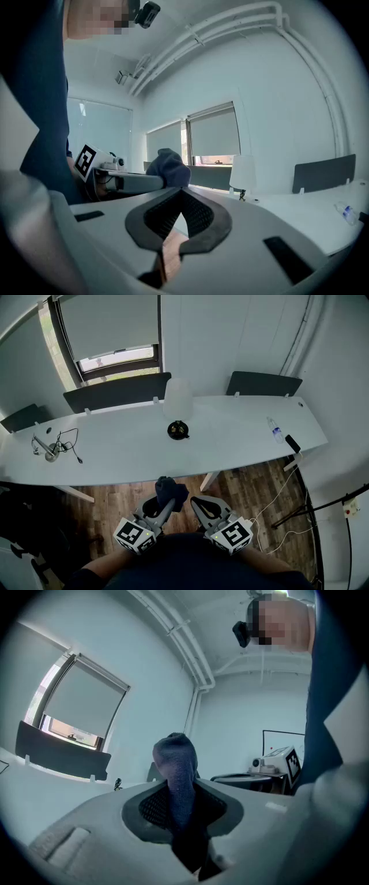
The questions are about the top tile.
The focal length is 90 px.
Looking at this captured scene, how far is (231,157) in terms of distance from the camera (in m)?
1.20

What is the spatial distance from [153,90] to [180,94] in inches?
41.44

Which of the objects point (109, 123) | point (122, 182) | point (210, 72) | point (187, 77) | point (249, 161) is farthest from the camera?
point (109, 123)

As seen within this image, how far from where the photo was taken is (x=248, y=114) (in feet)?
2.34

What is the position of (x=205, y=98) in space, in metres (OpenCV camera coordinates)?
(0.274, -0.623, 1.024)

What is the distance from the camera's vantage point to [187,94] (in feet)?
3.97

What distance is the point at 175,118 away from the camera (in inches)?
56.53

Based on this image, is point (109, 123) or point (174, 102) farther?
point (109, 123)

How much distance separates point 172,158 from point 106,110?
251.0 cm

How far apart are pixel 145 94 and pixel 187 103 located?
1.82 meters

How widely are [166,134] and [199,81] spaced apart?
3.658ft

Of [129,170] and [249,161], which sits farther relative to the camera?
[129,170]

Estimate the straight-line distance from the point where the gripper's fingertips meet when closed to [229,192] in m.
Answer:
0.86

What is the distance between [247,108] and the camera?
2.349 feet

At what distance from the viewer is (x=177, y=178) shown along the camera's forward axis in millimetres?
139

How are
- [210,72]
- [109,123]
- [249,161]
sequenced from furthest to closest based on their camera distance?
1. [109,123]
2. [210,72]
3. [249,161]

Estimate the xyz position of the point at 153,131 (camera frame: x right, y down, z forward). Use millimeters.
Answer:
(-759, -362, 2043)

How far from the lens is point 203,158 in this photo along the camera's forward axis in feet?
4.93

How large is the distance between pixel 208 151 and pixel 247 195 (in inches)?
28.30

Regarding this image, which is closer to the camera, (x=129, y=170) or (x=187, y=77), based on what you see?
(x=187, y=77)

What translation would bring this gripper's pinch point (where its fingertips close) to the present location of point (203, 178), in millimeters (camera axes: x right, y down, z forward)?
(230, 316, 839)

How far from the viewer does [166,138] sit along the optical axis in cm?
170.4

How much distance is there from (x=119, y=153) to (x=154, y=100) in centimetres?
150.4

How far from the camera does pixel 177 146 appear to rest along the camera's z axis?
150.7cm

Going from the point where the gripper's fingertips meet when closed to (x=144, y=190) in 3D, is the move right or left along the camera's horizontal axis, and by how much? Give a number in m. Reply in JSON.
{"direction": "left", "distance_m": 0.058}

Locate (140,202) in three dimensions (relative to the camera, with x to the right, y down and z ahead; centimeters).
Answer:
(-4.0, 5.1, 6.7)

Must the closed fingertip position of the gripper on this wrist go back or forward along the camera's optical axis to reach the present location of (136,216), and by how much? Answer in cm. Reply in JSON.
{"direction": "back", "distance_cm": 5.9}
